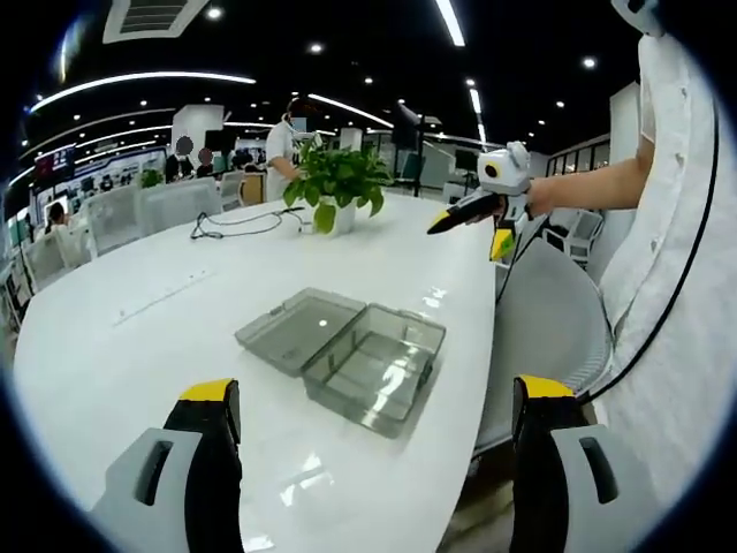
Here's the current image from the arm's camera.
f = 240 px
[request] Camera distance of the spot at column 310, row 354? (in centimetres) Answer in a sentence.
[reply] The spot at column 310, row 354 lies at roughly 26.3 centimetres from the camera.
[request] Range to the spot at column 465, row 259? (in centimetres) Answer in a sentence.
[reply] The camera sees the spot at column 465, row 259 at a depth of 68.0 centimetres.
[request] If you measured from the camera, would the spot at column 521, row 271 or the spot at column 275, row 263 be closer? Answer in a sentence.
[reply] Comparing the spot at column 521, row 271 with the spot at column 275, row 263, the nearer to the camera is the spot at column 521, row 271.
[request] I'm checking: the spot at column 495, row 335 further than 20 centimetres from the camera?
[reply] yep
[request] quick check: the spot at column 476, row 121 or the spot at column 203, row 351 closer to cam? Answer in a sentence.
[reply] Looking at the spot at column 476, row 121 and the spot at column 203, row 351, what sits nearer the lens is the spot at column 203, row 351.
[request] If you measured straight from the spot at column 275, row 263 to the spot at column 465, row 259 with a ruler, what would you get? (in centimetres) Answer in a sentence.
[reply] The distance of the spot at column 275, row 263 from the spot at column 465, row 259 is about 52.2 centimetres.
